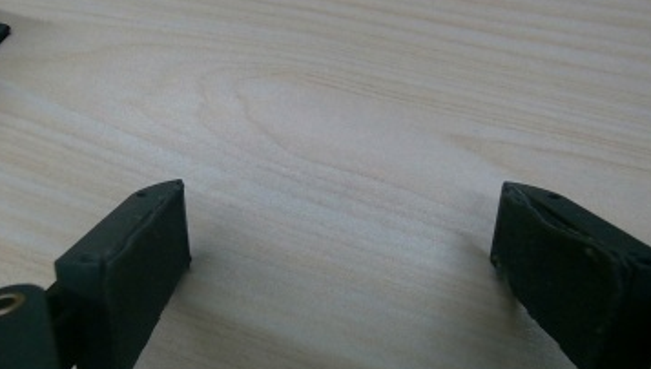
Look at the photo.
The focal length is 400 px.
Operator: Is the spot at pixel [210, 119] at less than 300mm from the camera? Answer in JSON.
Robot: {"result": true}
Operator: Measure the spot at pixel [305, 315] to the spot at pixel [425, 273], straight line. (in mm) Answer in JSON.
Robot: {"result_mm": 32}
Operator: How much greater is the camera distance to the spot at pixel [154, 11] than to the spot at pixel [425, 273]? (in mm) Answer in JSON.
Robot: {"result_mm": 42}
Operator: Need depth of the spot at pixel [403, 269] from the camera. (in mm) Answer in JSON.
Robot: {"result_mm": 103}
